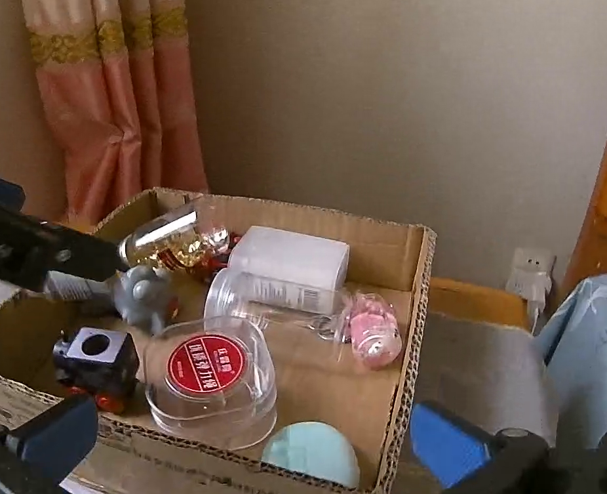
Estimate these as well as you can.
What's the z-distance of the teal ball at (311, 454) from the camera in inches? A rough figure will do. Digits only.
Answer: 9
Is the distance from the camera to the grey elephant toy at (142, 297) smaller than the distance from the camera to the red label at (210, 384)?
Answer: No.
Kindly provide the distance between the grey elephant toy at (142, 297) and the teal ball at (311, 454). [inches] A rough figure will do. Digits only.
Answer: 6
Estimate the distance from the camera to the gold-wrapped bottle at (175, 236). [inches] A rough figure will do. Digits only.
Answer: 14
